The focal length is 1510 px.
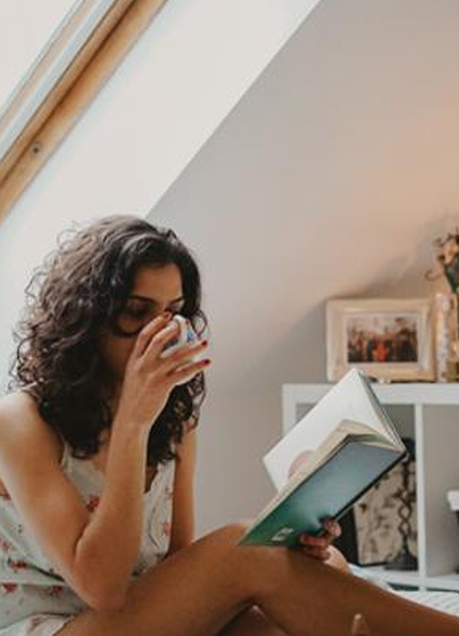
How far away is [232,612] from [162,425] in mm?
356

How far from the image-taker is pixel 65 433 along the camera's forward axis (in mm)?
2134

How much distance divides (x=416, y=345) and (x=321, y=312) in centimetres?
28

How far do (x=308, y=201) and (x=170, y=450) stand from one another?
124 cm

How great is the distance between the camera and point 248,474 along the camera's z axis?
3.97 metres

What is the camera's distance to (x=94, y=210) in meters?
3.34

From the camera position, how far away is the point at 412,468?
3.75 m

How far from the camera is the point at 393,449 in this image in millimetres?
1899

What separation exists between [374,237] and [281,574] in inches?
71.0

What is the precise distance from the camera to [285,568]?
202cm

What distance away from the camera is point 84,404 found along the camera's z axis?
7.02 ft

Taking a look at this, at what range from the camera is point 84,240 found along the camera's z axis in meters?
2.22

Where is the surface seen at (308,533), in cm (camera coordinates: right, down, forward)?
(11, 29, 206)

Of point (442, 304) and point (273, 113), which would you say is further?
point (442, 304)

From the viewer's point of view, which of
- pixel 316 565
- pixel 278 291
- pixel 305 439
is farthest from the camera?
pixel 278 291

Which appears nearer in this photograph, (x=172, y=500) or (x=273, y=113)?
(x=172, y=500)

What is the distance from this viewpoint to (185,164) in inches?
123

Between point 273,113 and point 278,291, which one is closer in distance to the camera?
point 273,113

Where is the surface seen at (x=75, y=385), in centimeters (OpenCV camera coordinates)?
(-22, 9, 213)

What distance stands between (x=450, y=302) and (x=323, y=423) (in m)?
1.45

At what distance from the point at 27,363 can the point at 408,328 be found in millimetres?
1680

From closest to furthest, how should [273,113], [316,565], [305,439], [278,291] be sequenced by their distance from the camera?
1. [316,565]
2. [305,439]
3. [273,113]
4. [278,291]

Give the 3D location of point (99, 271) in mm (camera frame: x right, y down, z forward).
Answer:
(-185, -67, 2158)
